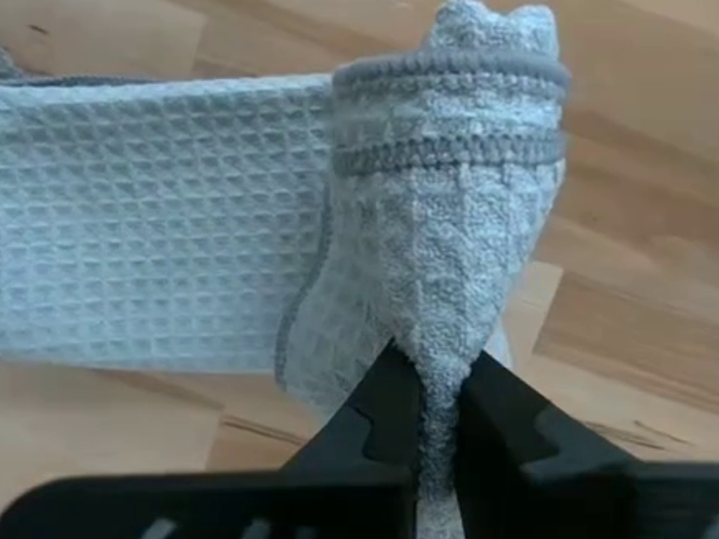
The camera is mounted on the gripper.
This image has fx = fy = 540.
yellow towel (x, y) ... Not in view
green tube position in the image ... Green tube not visible
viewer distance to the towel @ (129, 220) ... 0.16 m
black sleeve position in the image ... Not visible
